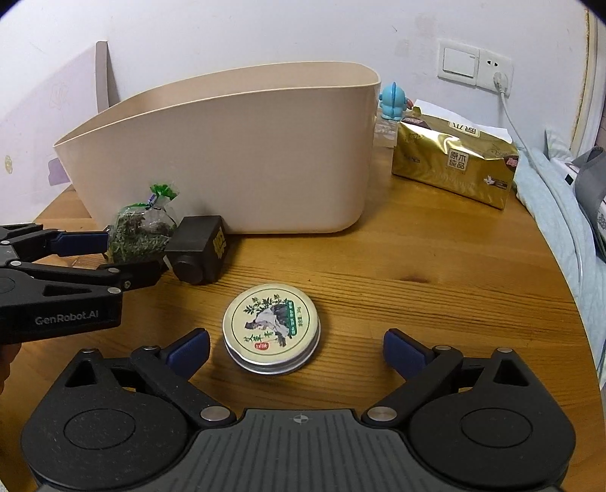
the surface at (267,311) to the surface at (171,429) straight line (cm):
10.5
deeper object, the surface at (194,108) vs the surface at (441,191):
surface at (441,191)
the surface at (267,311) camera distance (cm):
15.3
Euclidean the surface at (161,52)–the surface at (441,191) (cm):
67.3
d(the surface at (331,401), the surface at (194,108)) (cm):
18.1
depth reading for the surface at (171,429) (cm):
4.9
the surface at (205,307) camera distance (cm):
18.3
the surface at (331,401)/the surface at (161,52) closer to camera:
surface at (331,401)
